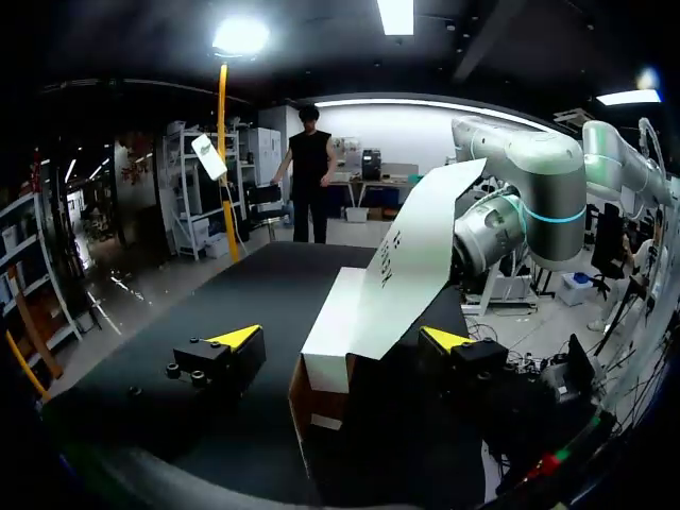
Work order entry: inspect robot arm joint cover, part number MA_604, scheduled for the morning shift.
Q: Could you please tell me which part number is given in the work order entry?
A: The part number given is MA_604.
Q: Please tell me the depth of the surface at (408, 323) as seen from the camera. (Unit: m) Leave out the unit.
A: 0.11
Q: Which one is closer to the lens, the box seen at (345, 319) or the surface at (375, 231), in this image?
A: box seen at (345, 319)
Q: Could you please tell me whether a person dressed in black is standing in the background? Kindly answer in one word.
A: Yes
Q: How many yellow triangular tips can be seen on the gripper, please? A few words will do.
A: Two yellow tips
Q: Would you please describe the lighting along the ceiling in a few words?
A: Bright lights against a dark ceiling
